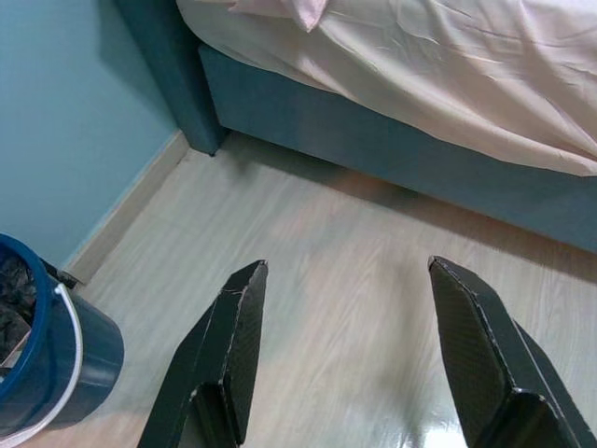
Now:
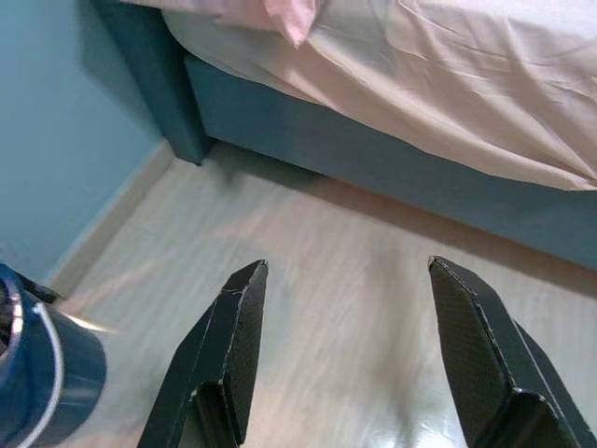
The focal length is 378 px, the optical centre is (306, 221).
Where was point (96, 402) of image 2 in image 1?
[114, 383]
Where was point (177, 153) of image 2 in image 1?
[191, 144]
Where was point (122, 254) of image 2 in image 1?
[138, 242]
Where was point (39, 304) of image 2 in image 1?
[61, 286]
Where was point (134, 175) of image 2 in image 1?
[150, 164]
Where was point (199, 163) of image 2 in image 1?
[212, 154]
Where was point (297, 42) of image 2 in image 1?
[308, 26]
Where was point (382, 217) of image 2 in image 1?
[394, 206]
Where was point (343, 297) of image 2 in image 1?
[355, 285]
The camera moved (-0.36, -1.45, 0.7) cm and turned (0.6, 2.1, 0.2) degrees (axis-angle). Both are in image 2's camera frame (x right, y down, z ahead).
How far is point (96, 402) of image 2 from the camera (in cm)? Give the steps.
Match in image 1: (114, 383)
Lens distortion: small
Without the rotation = (114, 383) rotated by (-0.6, -2.1, -0.2) degrees = (96, 392)
Parallax in y = 392 − 402 = -10 px
Pixels from centre = 392 − 221 = 171 px
Depth = (focal length × move down − pixels from centre × move ahead) ÷ parallax = (378 × (-1.45) − 171 × 0.7) ÷ (-10) = (-548.1 − 119.7) ÷ (-10) = -667.8 ÷ (-10) = 66.8 cm
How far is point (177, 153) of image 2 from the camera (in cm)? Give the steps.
Match in image 1: (191, 144)
Lens distortion: small
Without the rotation = (191, 144) rotated by (-0.6, -2.1, -0.2) degrees = (176, 148)
Parallax in y = 148 − 153 = -5 px, too small to triangulate
Depth ≈ 90.0 cm
